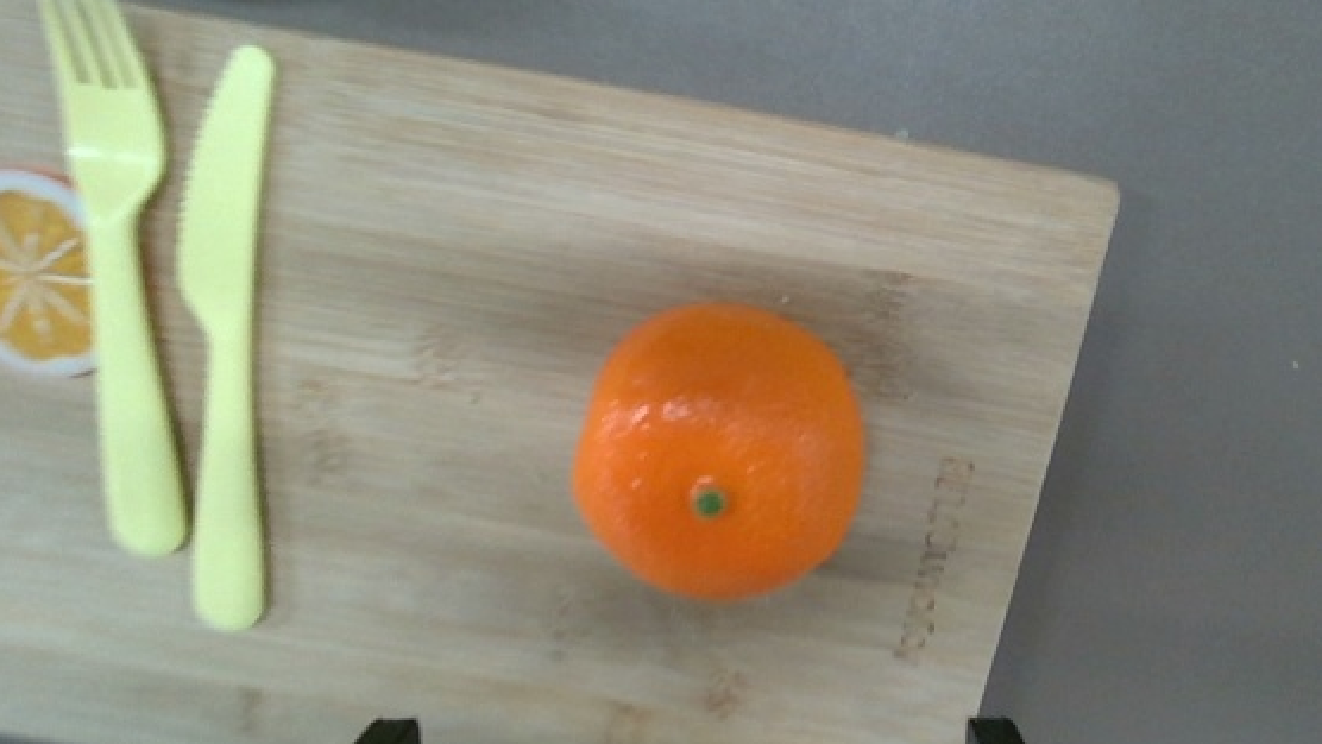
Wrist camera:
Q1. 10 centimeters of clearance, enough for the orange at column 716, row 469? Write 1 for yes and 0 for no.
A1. 1

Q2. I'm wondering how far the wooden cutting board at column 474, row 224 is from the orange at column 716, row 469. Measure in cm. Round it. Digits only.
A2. 10

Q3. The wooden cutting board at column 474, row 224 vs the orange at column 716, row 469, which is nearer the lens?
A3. orange

